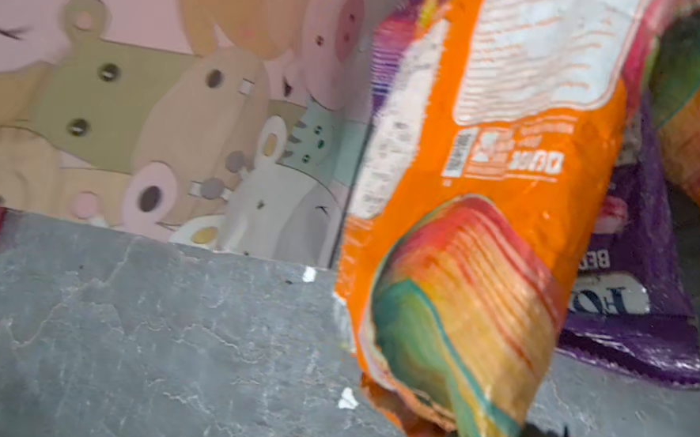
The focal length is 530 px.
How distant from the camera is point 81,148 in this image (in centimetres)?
18.2

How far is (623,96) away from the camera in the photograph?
0.091m

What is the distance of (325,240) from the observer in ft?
0.860

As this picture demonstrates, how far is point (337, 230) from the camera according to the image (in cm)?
26.6

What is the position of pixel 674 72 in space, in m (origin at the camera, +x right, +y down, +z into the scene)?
(0.097, -0.041, 0.141)

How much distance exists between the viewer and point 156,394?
0.346 meters

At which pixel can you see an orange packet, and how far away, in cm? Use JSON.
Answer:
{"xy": [524, 94], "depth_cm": 11.0}

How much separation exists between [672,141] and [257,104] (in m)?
0.147

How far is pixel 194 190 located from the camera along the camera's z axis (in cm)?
21.0

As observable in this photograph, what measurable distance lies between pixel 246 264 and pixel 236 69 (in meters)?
0.134

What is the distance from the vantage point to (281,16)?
20.7 cm

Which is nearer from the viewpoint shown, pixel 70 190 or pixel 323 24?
pixel 70 190

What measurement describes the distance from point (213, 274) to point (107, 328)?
106mm

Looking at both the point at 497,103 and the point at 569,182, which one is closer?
the point at 569,182

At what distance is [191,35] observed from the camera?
186 mm

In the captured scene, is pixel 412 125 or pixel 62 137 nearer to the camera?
pixel 412 125

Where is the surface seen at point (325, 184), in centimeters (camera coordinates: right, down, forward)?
(-0.8, -1.5, 25.1)

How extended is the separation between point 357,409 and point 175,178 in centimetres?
11.4
